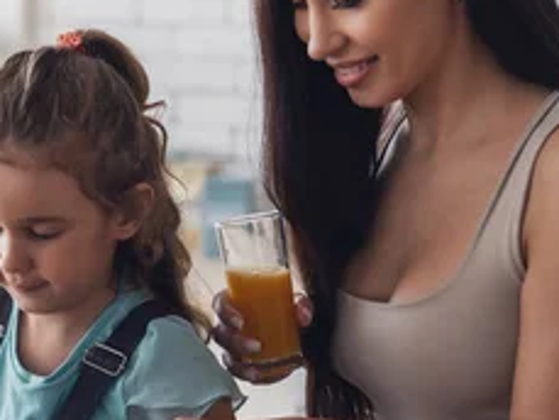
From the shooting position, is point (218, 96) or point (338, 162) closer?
point (338, 162)

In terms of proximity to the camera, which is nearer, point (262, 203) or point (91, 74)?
point (91, 74)

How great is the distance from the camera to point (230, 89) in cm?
458

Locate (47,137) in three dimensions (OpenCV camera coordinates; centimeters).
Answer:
(-25, -8, 229)

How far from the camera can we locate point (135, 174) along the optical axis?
2356mm

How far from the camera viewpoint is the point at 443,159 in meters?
2.44

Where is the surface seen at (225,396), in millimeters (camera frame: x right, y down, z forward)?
(-57, 197, 2279)

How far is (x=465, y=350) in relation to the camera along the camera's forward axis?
7.62ft

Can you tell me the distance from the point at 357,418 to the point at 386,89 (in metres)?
0.41

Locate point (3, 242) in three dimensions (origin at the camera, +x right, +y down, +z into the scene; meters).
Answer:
(-0.29, 0.03, 2.27)

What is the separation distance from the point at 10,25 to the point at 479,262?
2.69m

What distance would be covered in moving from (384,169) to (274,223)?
0.22 m

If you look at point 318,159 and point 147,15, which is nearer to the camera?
point 318,159

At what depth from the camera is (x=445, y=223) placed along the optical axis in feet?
7.84

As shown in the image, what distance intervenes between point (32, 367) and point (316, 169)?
40cm

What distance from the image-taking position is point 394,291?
244 centimetres

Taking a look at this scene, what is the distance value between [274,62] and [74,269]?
0.36 meters

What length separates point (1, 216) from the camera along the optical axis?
2.28 metres

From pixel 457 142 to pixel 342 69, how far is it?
17 cm

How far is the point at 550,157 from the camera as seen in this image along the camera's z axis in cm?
227

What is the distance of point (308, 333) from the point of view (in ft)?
8.16
